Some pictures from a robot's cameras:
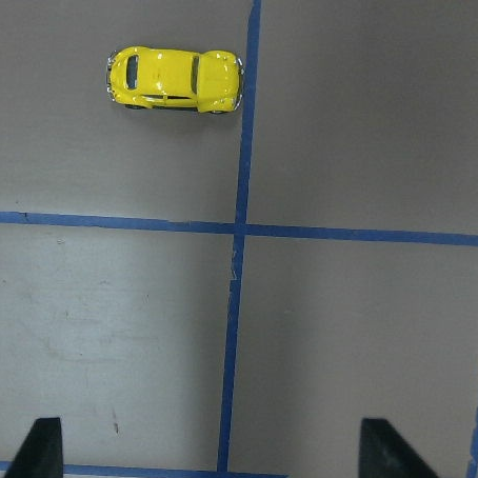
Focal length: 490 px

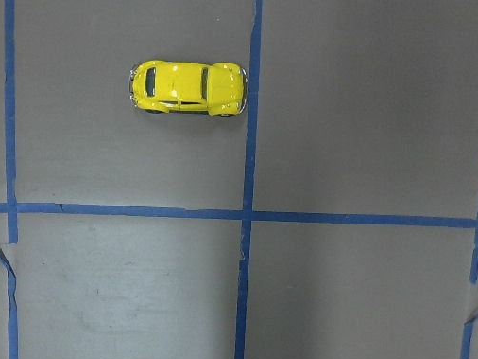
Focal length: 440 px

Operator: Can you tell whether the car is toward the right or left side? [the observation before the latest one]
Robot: left
